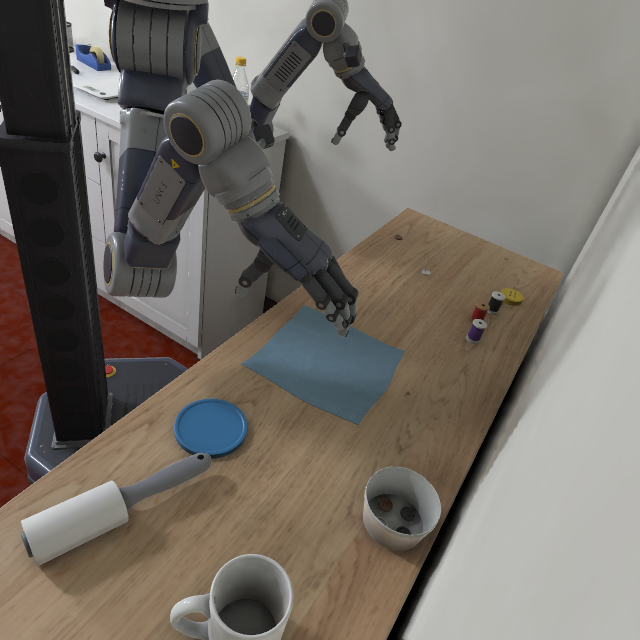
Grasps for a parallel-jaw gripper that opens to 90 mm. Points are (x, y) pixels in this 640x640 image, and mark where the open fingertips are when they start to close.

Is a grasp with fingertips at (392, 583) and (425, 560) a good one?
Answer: No

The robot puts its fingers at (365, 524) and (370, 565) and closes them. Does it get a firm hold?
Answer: No

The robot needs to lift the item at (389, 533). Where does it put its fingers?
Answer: [[357, 511], [418, 556]]

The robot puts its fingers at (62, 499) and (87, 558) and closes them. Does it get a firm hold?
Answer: Yes

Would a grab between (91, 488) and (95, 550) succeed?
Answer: Yes

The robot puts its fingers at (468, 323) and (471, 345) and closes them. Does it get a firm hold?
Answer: Yes

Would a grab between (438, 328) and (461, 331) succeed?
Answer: No

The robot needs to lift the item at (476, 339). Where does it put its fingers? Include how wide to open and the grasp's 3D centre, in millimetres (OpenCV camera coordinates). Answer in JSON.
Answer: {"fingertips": [[463, 333], [486, 336]], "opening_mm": 47, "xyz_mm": [305, 30, 1043]}

